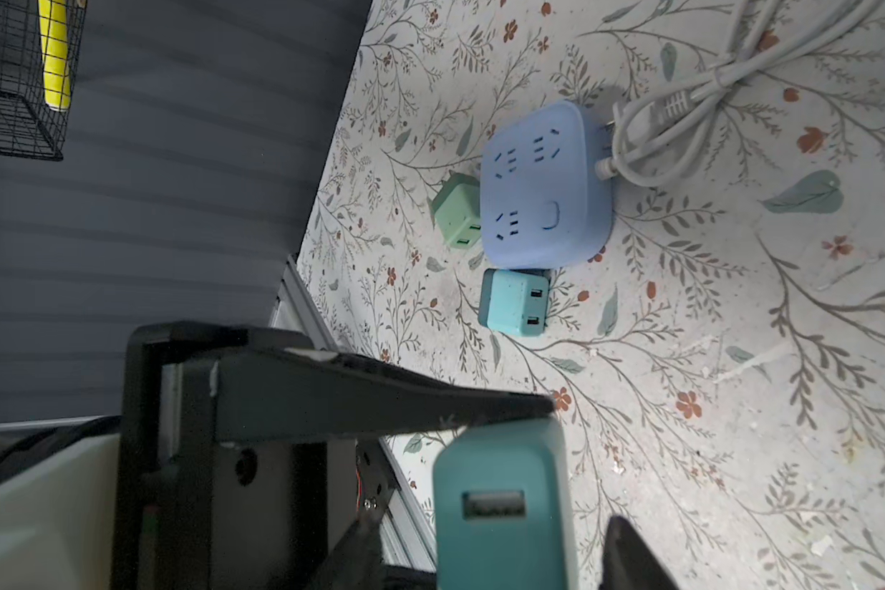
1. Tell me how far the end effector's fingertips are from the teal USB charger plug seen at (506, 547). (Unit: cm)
0.5
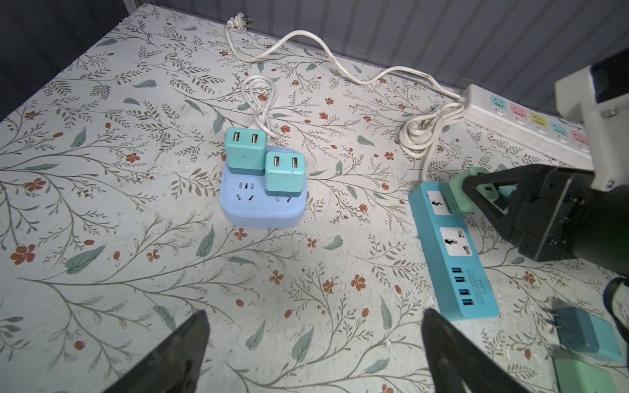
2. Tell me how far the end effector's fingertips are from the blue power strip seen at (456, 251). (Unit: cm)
23.8
